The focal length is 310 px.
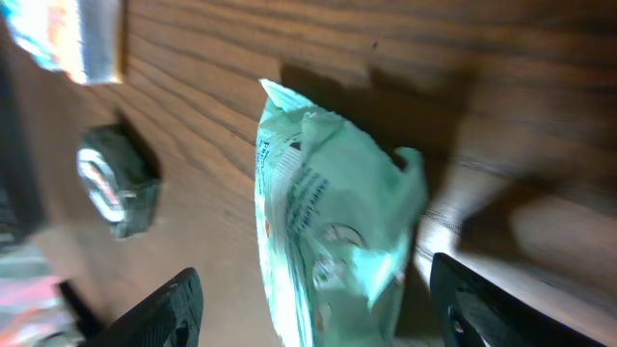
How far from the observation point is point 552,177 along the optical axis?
8.2 centimetres

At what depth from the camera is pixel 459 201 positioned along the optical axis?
3.87 inches

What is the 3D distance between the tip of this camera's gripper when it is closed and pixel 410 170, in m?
0.049

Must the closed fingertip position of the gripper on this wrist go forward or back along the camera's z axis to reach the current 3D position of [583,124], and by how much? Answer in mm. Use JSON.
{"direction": "back", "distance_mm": 20}

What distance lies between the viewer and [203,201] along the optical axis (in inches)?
7.56

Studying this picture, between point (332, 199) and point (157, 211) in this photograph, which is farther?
point (157, 211)

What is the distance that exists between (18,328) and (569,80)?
129.0cm

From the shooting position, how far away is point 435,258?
0.095m

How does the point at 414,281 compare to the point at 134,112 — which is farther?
the point at 134,112

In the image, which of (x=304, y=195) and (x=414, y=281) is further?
(x=414, y=281)

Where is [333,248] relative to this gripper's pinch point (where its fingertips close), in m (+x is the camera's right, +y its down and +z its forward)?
(0.008, -0.013, -0.004)

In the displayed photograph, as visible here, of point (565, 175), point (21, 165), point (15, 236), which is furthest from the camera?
point (15, 236)

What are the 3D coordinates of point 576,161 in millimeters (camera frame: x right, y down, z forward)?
(68, -3, 78)

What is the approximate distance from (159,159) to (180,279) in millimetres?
148

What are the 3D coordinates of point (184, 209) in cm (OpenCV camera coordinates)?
(-8.2, 2.5, 21.1)

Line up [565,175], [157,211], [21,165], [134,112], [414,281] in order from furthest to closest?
1. [21,165]
2. [157,211]
3. [134,112]
4. [414,281]
5. [565,175]

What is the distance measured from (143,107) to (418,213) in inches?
7.32

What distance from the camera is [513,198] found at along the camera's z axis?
0.290 feet

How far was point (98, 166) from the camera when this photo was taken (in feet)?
0.714

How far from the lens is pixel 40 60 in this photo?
220 millimetres

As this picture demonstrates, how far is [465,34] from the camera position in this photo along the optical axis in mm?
85

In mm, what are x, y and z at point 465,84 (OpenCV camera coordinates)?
(45, -25, 88)

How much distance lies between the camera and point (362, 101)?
0.357 ft

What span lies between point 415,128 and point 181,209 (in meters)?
0.169

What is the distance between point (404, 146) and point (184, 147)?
0.445 feet

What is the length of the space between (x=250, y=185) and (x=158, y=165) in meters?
0.092

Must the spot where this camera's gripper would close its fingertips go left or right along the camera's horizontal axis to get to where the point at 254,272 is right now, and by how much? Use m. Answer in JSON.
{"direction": "left", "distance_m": 0.030}
